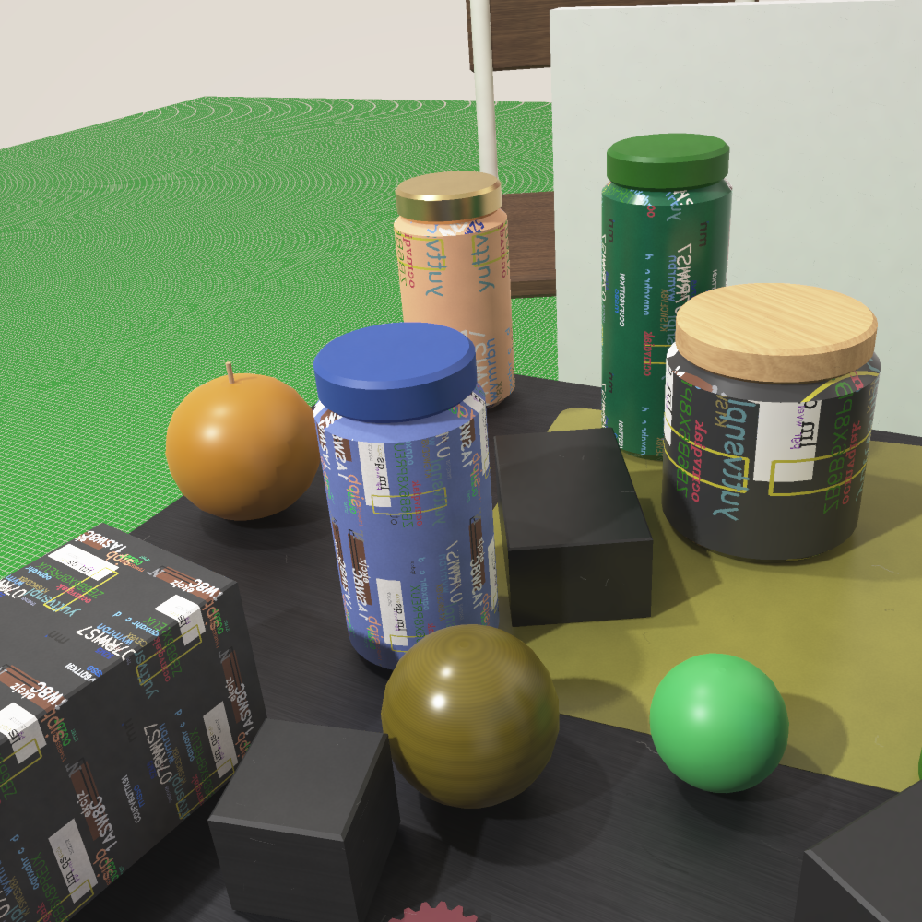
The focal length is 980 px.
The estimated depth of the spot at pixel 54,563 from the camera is 33 cm.
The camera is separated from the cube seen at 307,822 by 27 cm.
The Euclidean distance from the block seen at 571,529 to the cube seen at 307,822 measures 16 cm.
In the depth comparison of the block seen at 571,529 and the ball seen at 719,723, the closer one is the ball.
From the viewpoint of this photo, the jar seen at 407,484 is 33 cm away.
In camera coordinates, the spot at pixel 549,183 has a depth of 351 cm.
